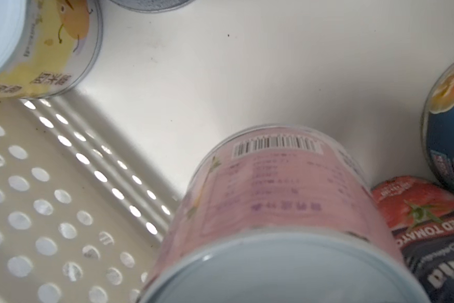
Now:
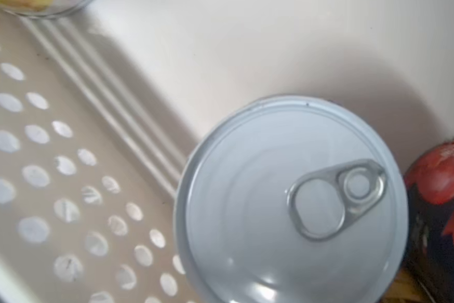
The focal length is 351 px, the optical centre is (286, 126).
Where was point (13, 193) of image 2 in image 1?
[29, 264]
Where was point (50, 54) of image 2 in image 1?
[47, 128]
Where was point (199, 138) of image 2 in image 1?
[179, 190]
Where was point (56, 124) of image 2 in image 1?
[57, 192]
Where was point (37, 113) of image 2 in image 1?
[41, 186]
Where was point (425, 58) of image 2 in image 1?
[366, 112]
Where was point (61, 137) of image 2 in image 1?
[62, 205]
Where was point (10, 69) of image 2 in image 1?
[15, 149]
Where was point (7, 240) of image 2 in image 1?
out of view
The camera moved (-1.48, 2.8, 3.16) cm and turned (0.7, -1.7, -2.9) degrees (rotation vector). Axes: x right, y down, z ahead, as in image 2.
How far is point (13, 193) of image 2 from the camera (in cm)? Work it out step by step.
Match in image 1: (29, 264)
Lens distortion: small, but non-square pixels can throw off triangulation
Estimated depth: about 10.7 cm
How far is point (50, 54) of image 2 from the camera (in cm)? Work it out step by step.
Match in image 1: (47, 128)
Lens distortion: small, but non-square pixels can throw off triangulation
Estimated depth: about 16.4 cm
